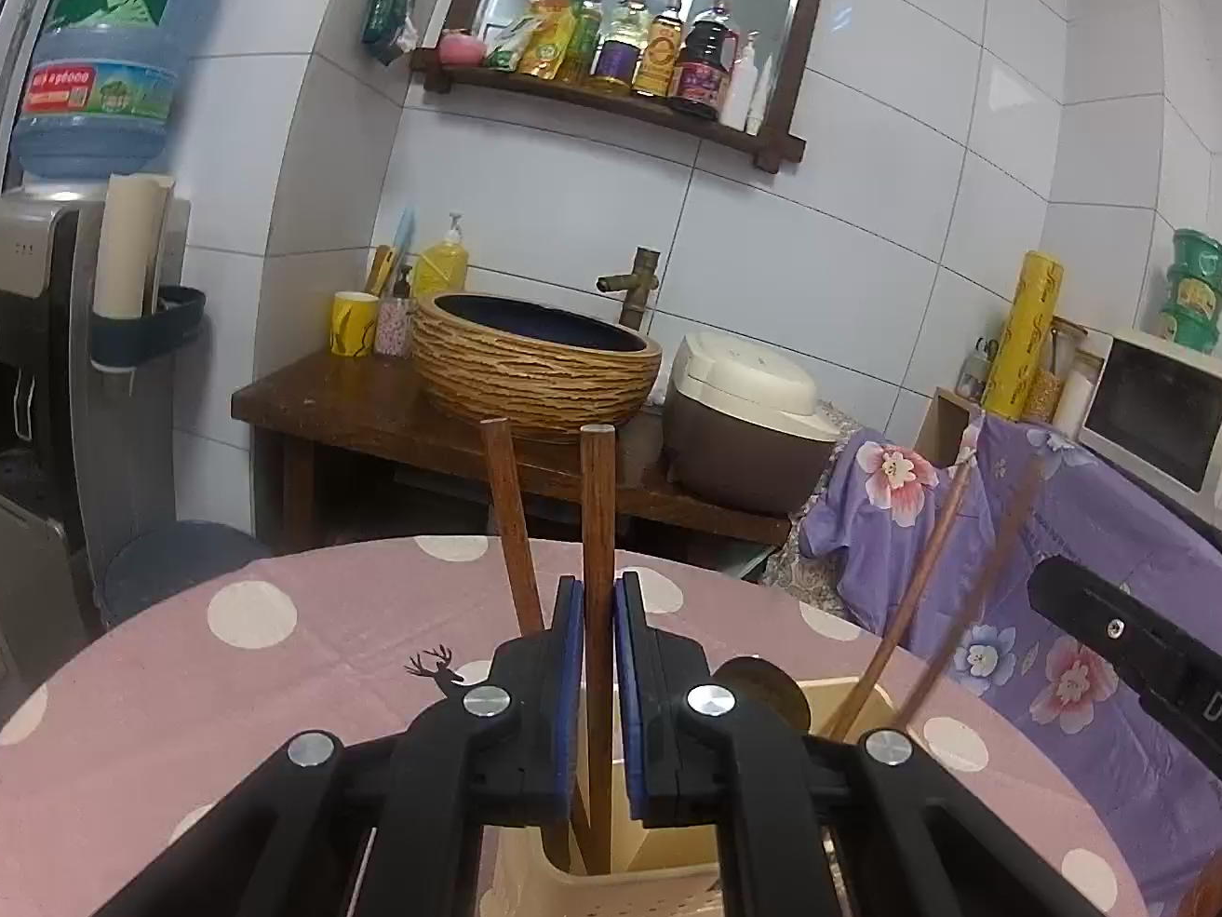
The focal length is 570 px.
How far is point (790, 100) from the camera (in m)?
0.929
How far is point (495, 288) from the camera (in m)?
1.087
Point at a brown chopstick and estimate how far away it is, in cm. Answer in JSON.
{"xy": [497, 431], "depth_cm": 14.5}
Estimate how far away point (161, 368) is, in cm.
67.6
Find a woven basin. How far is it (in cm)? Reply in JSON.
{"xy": [559, 372], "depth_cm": 71.1}
